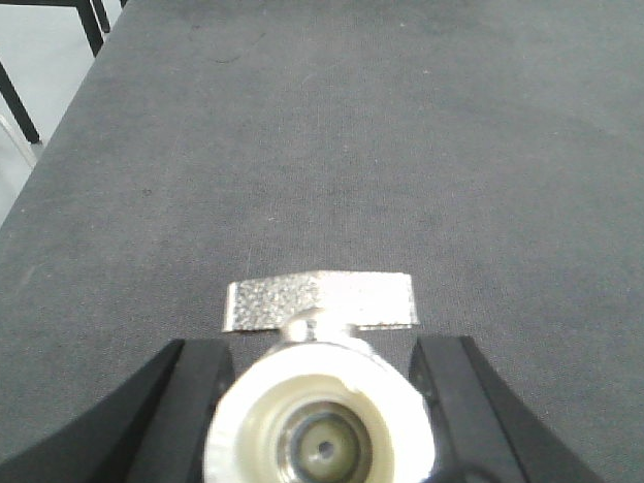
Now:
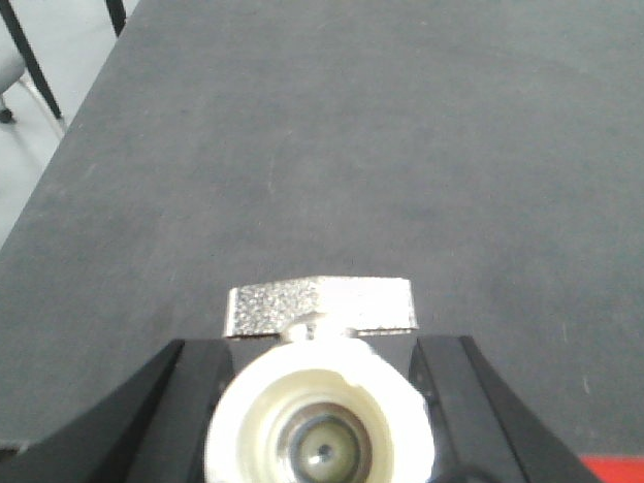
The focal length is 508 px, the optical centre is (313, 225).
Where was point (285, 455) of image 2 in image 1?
moved
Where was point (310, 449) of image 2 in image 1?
moved
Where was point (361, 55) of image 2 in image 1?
[357, 114]
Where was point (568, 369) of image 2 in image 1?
out of view
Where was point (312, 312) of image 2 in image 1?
moved
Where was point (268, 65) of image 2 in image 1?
[249, 129]
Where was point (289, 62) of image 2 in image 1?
[273, 125]
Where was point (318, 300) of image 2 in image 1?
moved
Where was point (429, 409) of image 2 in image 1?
on the gripper
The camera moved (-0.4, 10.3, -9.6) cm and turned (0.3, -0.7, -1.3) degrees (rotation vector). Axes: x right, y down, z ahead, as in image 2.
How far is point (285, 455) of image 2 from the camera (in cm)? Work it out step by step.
Same point in image 1: it moved, so can't triangulate
Depth by eye ≈ 9.9 cm
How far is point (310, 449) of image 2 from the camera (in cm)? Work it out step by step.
Same point in image 1: it moved, so can't triangulate
Depth by eye ≈ 10.1 cm
